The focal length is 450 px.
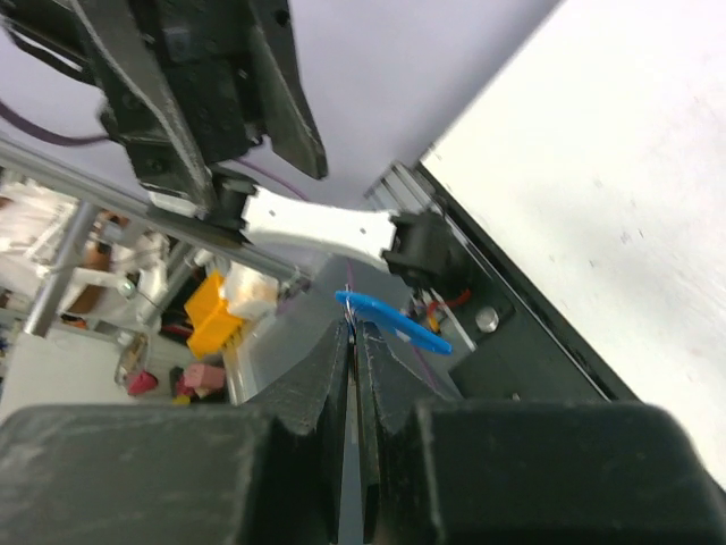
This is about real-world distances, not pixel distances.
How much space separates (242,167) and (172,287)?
2.465ft

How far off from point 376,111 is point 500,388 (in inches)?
19.15

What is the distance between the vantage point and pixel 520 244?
0.589 metres

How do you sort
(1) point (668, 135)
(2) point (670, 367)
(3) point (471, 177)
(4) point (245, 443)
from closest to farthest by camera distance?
(4) point (245, 443)
(2) point (670, 367)
(1) point (668, 135)
(3) point (471, 177)

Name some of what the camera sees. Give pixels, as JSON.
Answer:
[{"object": "thin wire keyring", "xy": [351, 309]}]

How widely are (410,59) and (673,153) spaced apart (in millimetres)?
409

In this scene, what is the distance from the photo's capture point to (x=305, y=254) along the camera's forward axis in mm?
881

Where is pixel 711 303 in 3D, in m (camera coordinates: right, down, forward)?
(0.334, 0.031, 0.419)

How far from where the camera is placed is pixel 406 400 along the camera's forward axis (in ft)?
0.261

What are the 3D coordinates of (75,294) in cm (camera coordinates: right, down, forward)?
(-81.2, 6.7, 126.0)

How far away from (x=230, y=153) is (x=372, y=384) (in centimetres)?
19.0

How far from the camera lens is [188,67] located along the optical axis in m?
0.216

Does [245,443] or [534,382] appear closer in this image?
[245,443]

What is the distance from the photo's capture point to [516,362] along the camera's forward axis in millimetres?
536

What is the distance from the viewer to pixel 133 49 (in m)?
0.180

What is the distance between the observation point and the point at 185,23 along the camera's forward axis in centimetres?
20.8

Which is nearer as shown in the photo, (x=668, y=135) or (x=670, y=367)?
(x=670, y=367)

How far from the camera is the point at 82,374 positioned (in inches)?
95.66
